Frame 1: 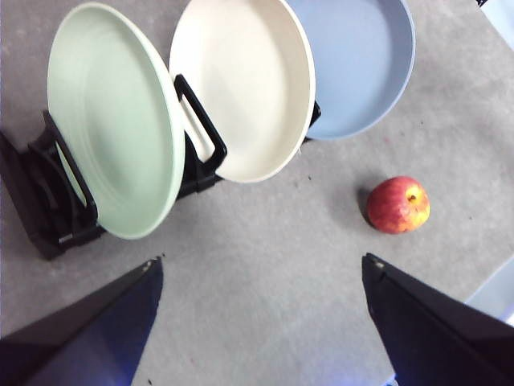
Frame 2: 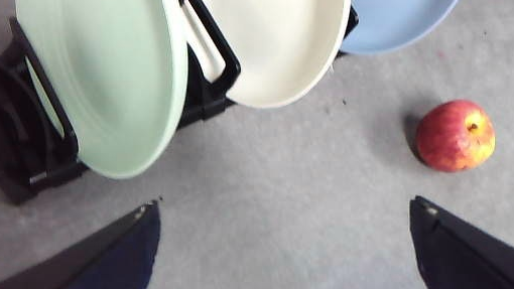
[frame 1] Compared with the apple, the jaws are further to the left in the image.
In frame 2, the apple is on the right.
